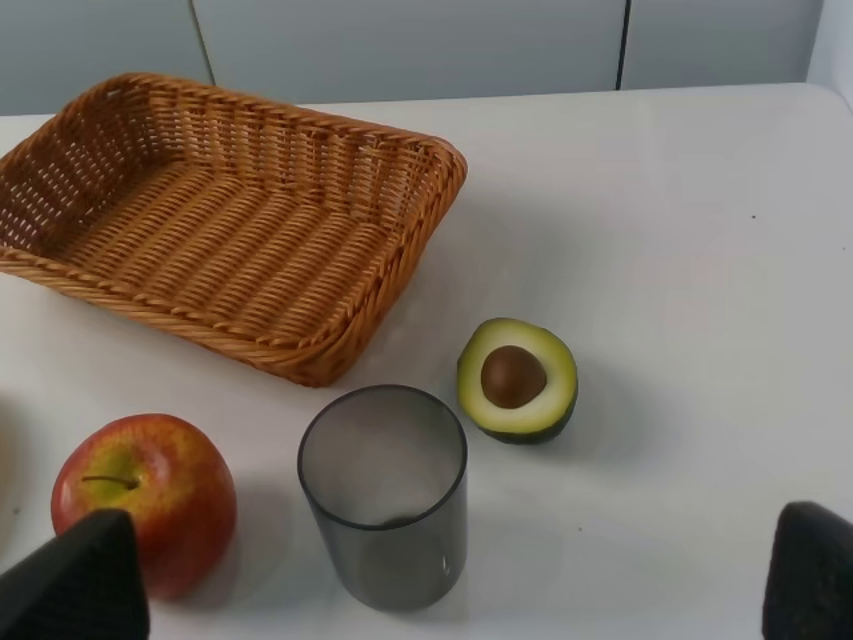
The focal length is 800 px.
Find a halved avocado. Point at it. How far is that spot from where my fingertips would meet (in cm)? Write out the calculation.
Where the fingertips would meet: pixel (455, 532), depth ≈ 12.0 cm
Halved avocado: pixel (519, 379), depth ≈ 41.5 cm
Ahead = object depth - fingertip depth = 41.5 - 12.0 = 29.5 cm
Right of the fingertips ≈ 4.5 cm
Down from the fingertips ≈ -0.3 cm
Distance = √(ahead² + right² + down²) = √(29.5² + 4.5² + (-0.3)²) = 29.8 cm
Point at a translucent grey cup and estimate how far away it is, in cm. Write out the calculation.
Pixel: (385, 490)
Opposite edges: (382, 386), (382, 610)
Apparent size = 610 - 386 = 224 px
Physical size ≈ 10.6 cm
Distance = focal length · physical size / apparent size = 800 · 10.6 / 224 = 37.9 cm
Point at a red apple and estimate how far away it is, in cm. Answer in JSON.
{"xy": [143, 496], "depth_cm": 35.6}
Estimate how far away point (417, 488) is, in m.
0.40
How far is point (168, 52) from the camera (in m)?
0.82
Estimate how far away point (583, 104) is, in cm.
65.1
